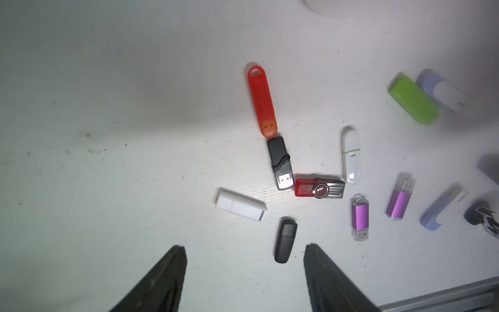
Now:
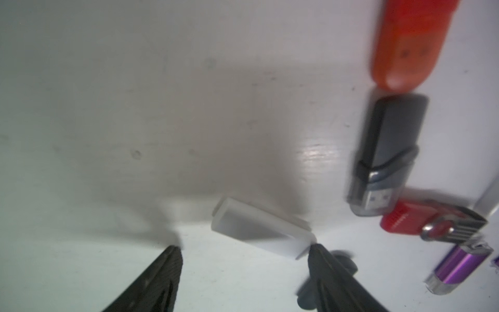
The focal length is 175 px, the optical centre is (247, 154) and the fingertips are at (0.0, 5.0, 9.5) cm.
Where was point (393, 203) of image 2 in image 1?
[294, 181]
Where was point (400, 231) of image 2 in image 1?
[304, 195]
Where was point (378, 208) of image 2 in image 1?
[289, 185]
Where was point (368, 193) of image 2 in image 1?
[278, 178]
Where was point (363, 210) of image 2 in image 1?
[280, 186]
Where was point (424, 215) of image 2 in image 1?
[310, 184]
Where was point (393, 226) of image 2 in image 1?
[298, 193]
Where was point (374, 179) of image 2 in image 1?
[277, 170]
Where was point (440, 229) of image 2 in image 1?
[321, 190]
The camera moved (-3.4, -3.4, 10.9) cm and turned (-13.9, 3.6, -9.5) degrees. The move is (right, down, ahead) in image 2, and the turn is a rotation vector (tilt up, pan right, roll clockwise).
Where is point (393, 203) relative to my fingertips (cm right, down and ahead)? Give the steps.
Same point in image 1: (294, 181)
Lens distortion: small
With the camera's turn undone = (294, 181) rotated by (13.9, -3.6, 9.5) degrees = (280, 145)
Shift in x = 280 - 393 = -113 px
Pixels from centre = 280 - 247 = 33 px
Depth = (focal length * move right - pixels from centre * move ahead) / shift = (175 * (-3.4) - 33 * 10.9) / (-113) = (-595 - 359.7) / (-113) = -954.7 / (-113) = 8.4 cm
Right of the camera ~ 7.1 cm
Down from the camera ~ 2.2 cm
From the fingertips = (right, down, depth) - fingertips = (7.1, 2.2, 8.4) - (0.0, 5.0, 9.5) = (7.1, -2.8, -1.1) cm
Would closing now pinch that exact spot? no
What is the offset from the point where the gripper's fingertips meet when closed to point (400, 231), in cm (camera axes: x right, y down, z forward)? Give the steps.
Same point in image 1: (304, 195)
Lens distortion: small
With the camera's turn undone = (304, 195) rotated by (13.9, -3.6, 9.5) degrees = (287, 159)
Shift in x = 287 - 400 = -113 px
Pixels from centre = 287 - 247 = 40 px
Depth = (focal length * move right - pixels from centre * move ahead) / shift = (175 * (-3.4) - 40 * 10.9) / (-113) = (-595 - 436) / (-113) = -1031 / (-113) = 9.1 cm
Right of the camera ~ 8.0 cm
Down from the camera ~ 3.8 cm
From the fingertips = (right, down, depth) - fingertips = (8.0, 3.8, 9.1) - (0.0, 5.0, 9.5) = (8.0, -1.2, -0.4) cm
Would closing now pinch that exact spot? no
